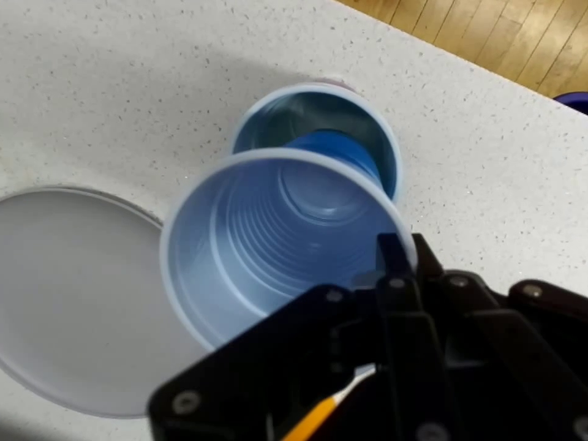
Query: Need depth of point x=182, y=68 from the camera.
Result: It's about 0.348m away.
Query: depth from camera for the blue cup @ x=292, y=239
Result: About 0.233m from the camera.
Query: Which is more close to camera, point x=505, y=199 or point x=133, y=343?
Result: Point x=505, y=199 is in front.
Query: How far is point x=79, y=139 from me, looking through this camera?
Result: 0.387m from the camera.
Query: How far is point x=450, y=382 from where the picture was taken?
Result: I'd estimate 0.082m.
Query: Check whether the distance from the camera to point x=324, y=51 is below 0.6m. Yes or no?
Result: Yes
